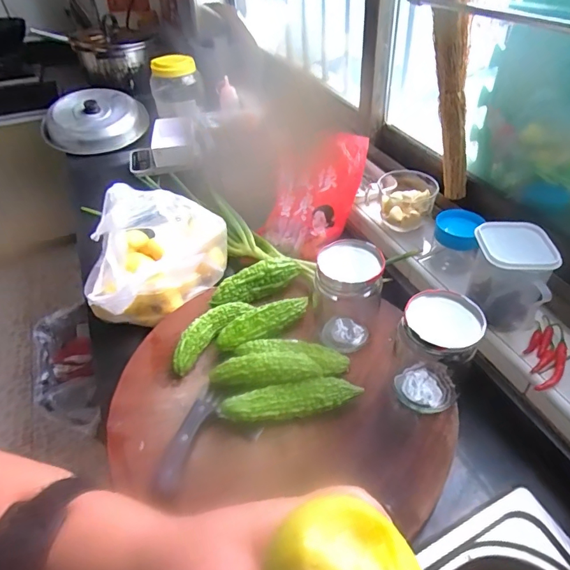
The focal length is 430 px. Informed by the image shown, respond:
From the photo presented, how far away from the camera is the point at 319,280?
55.0 centimetres

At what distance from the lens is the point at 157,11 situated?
81.76 inches

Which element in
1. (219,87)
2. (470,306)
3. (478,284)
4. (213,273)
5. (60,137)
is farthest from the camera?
(60,137)

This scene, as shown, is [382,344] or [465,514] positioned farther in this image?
[382,344]

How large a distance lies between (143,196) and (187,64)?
2.176 ft

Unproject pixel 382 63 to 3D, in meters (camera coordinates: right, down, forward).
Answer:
(0.192, -0.437, 0.820)

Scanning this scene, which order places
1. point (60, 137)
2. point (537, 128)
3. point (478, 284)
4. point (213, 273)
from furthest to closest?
point (60, 137)
point (537, 128)
point (213, 273)
point (478, 284)

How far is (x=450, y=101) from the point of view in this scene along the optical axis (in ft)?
2.17

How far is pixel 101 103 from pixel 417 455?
4.711 feet

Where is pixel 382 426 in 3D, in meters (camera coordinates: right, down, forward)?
(0.124, 0.176, 0.538)

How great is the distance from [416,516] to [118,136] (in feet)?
4.38

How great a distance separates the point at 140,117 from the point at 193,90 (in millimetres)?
195

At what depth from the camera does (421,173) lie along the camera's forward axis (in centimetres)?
74.8

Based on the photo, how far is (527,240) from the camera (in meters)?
0.52

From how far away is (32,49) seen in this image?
2.09 metres

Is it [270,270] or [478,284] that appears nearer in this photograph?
[478,284]

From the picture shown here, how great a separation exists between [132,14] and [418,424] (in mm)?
2421

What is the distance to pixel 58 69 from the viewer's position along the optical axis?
80.38 inches

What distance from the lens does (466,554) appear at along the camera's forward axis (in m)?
0.48

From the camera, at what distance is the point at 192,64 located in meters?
1.29

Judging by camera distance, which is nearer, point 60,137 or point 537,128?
point 537,128

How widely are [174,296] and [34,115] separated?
1820mm

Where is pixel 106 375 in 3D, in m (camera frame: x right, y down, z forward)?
(-0.349, 0.177, 0.883)
